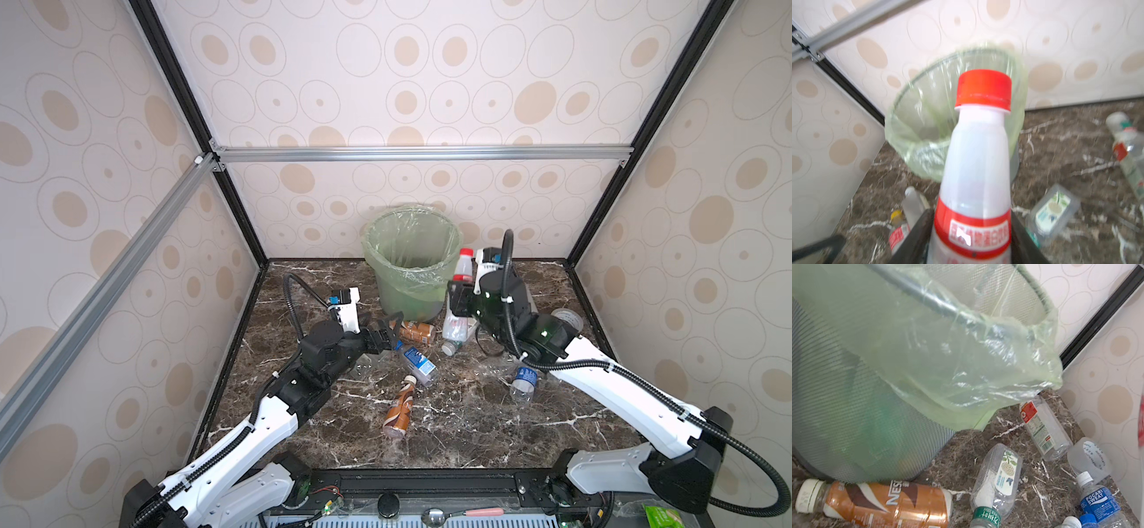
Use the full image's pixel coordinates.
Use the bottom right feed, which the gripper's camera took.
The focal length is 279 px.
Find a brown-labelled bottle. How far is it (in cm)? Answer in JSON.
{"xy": [887, 507], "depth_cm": 31.1}
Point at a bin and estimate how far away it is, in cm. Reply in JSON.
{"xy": [861, 421], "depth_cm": 27.0}
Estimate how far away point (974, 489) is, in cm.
43.5
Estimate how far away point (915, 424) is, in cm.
28.1
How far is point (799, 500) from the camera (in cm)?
29.3
